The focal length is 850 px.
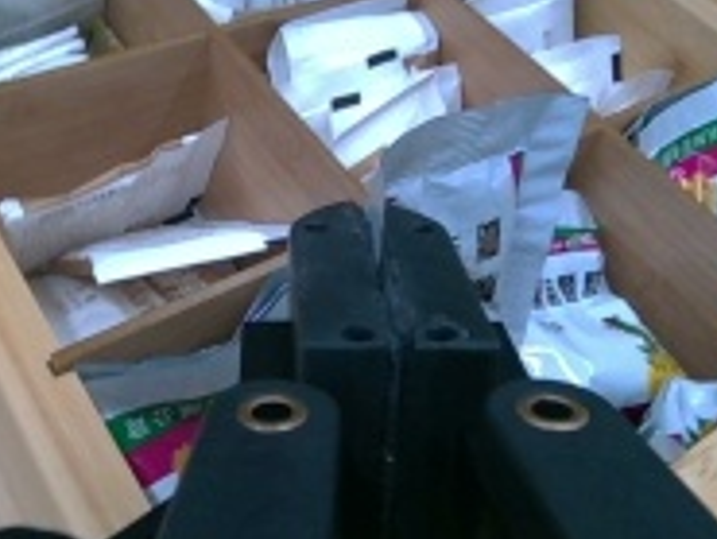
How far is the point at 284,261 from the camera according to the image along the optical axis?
0.523ft

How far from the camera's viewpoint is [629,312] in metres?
0.201

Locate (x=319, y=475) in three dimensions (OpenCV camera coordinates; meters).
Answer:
(-0.003, 0.015, 0.064)

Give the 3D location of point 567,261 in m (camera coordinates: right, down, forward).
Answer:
(0.049, -0.002, 0.202)

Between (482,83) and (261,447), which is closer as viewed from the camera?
(261,447)

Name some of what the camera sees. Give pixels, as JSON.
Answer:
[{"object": "silver sachet", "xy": [482, 195]}]

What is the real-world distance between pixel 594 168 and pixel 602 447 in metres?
0.153

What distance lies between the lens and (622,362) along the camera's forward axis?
0.183 meters

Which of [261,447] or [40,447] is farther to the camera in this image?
[40,447]

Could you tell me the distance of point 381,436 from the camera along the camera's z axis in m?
0.081

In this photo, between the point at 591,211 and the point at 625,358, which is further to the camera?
the point at 591,211

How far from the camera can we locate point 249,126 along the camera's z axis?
0.661 ft

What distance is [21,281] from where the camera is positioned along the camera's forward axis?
147 millimetres

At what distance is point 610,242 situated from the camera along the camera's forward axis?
0.709 feet

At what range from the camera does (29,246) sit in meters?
0.189

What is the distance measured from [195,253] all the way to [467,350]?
0.114 meters

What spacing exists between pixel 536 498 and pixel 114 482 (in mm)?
84

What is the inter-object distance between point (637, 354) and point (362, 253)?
0.105m
